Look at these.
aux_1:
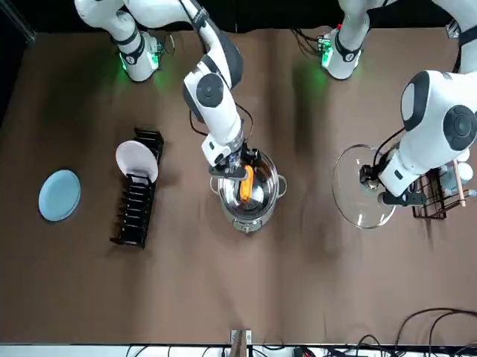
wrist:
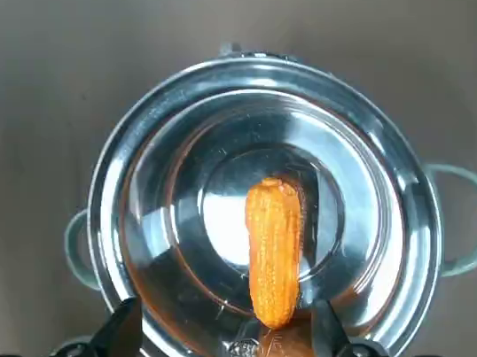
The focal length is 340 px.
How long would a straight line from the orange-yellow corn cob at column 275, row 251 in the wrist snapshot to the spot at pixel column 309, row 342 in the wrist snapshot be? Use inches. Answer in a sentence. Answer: Taking depth into account, the orange-yellow corn cob at column 275, row 251 in the wrist snapshot and the spot at pixel column 309, row 342 in the wrist snapshot are 3.1 inches apart.
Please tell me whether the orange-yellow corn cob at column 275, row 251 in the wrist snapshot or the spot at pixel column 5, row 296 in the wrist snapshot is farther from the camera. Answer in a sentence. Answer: Between the orange-yellow corn cob at column 275, row 251 in the wrist snapshot and the spot at pixel column 5, row 296 in the wrist snapshot, the more distant from the lens is the spot at pixel column 5, row 296 in the wrist snapshot.
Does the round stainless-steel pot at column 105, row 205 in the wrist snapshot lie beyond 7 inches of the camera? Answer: Yes
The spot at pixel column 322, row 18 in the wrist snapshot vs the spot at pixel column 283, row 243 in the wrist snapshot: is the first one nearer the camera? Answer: No
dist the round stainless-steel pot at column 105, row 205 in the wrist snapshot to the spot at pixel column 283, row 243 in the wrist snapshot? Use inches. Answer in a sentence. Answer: The round stainless-steel pot at column 105, row 205 in the wrist snapshot and the spot at pixel column 283, row 243 in the wrist snapshot sit about 5.5 inches from each other.
